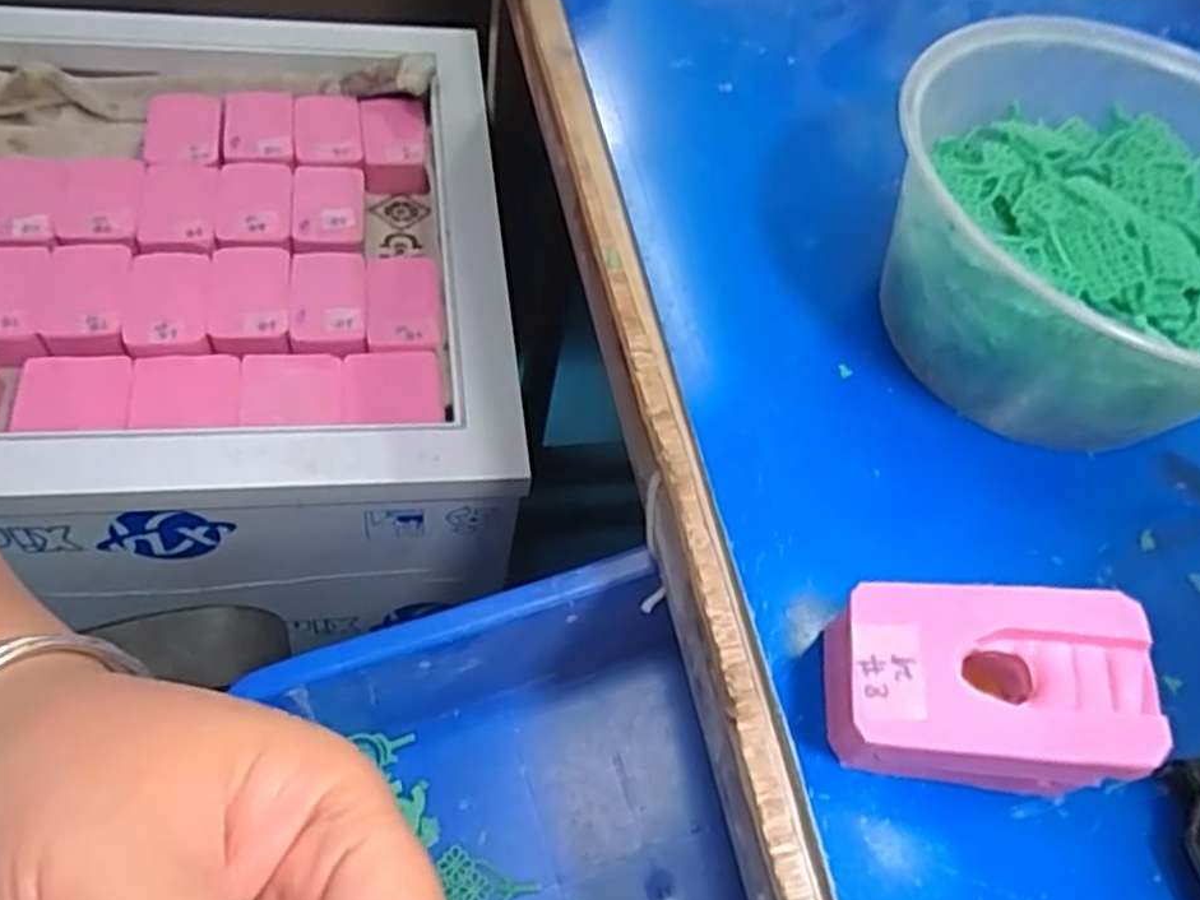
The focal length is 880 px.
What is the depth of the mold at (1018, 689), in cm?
23.5
